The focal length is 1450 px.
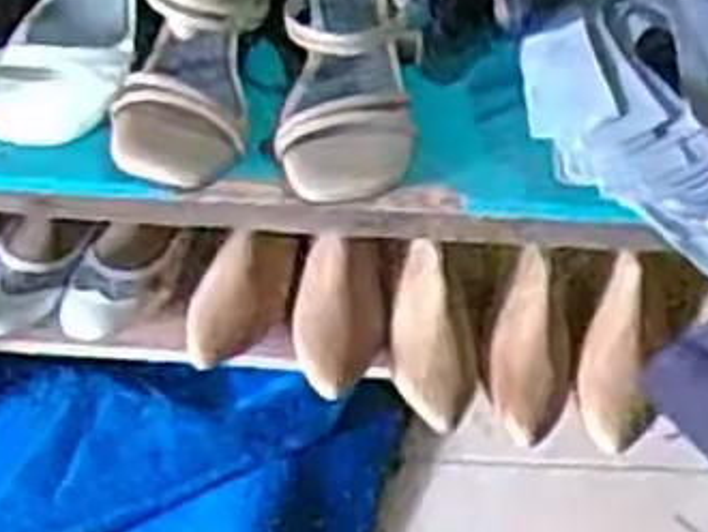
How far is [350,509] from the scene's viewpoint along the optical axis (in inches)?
53.55

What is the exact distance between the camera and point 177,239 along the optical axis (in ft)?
4.06

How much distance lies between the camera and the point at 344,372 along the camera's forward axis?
1.26 meters

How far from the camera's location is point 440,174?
924 mm

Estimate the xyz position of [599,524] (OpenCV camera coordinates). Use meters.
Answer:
(0.229, 0.243, 1.434)

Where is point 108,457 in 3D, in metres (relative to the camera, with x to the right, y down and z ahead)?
(-0.227, 0.177, 1.338)

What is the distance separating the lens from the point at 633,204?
2.899ft

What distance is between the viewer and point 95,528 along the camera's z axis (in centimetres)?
132.9

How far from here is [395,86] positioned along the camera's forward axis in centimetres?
92.1

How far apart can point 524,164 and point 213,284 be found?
415 mm

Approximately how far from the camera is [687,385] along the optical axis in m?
1.07

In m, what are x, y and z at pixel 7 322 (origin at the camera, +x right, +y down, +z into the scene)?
(-0.297, 0.050, 1.227)

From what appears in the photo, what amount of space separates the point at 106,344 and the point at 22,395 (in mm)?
144

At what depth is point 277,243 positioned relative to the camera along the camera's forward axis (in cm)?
123.7

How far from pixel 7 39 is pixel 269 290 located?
1.262 feet

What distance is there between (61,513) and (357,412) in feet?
0.94

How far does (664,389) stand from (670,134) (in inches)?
11.12

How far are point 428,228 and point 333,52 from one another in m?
0.13
